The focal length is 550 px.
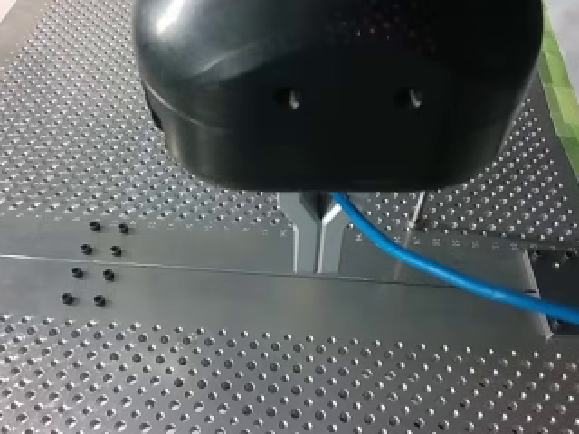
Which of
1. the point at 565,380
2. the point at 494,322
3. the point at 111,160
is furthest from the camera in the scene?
the point at 111,160

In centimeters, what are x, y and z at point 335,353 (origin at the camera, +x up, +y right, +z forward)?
(-12.1, 4.1, 48.5)

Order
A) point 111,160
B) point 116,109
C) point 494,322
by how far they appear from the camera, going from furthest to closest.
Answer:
point 116,109 → point 111,160 → point 494,322

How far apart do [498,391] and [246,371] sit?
21.5 cm

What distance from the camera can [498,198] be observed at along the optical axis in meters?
0.625

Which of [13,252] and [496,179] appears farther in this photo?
[496,179]

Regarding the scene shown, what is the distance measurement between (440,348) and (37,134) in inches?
20.58

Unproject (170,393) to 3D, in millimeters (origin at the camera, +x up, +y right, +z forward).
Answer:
(-148, -99, 454)

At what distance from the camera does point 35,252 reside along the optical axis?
548mm

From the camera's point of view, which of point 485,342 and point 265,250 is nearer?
point 485,342

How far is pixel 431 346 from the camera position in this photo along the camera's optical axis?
1.623 feet

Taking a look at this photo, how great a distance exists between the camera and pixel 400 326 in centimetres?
50.8

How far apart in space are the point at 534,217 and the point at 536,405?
22.0 centimetres

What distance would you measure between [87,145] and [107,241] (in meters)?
0.157

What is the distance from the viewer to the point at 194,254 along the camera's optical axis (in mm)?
554

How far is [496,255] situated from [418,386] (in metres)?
0.177

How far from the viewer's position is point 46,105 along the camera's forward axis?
0.706 meters

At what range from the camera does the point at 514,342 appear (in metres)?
0.501

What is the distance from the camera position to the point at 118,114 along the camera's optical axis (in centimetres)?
69.8

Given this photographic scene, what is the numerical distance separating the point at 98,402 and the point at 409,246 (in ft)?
1.087

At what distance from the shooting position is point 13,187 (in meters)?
0.606

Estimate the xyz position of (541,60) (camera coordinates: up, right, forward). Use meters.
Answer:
(0.226, 0.364, 0.814)

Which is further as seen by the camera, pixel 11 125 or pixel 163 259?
pixel 11 125
